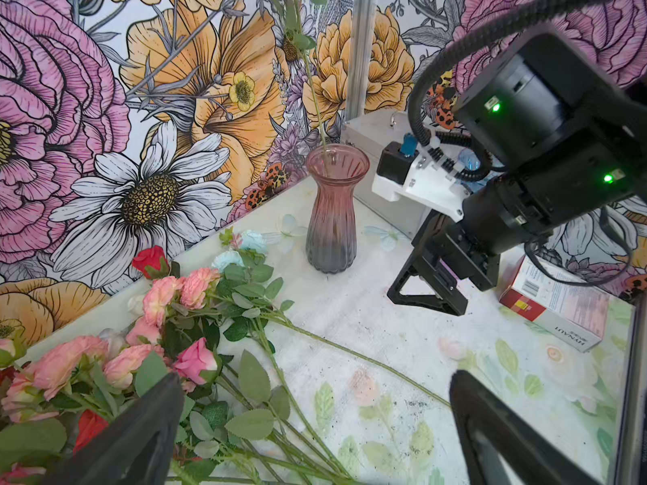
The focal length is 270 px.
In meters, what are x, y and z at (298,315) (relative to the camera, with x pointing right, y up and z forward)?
(-0.046, -0.122, 0.487)

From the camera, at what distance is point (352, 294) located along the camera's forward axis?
1.704ft

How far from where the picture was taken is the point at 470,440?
89mm

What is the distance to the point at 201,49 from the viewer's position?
43.4 cm

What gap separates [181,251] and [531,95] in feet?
2.053

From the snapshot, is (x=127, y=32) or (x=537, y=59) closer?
(x=537, y=59)

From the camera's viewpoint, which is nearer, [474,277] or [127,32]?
[474,277]

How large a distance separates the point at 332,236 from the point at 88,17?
42.5 centimetres

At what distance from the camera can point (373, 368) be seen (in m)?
0.432

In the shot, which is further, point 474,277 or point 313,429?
point 313,429

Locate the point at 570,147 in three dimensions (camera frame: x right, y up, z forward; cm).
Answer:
(15.9, 5.8, 17.6)

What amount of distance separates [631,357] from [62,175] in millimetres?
917

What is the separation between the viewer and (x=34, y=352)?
43.3 centimetres

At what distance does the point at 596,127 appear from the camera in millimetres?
163

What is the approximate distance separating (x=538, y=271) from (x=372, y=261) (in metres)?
0.302

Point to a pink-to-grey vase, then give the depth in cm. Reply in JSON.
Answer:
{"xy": [332, 209], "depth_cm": 44.8}

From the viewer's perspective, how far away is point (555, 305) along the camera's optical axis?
1.512ft

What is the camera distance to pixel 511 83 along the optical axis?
6.61 inches
